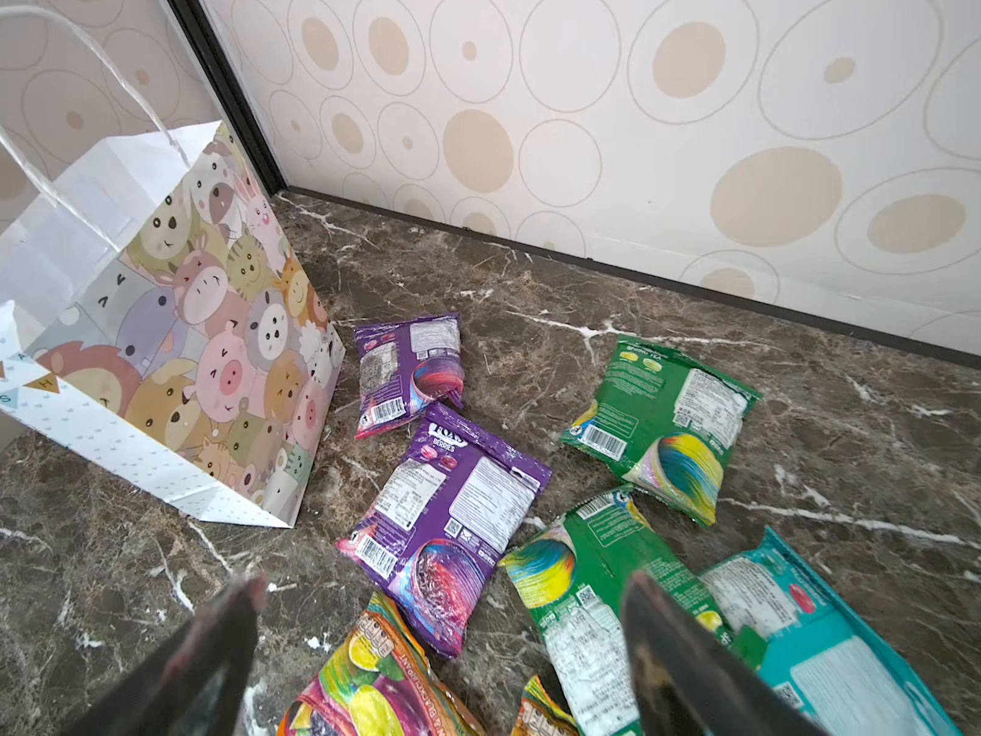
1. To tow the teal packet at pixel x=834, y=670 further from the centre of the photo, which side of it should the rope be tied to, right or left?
Right.
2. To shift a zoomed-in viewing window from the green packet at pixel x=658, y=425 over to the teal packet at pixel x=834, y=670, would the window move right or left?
Right.
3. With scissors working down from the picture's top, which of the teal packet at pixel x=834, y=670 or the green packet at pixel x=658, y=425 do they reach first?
The green packet.
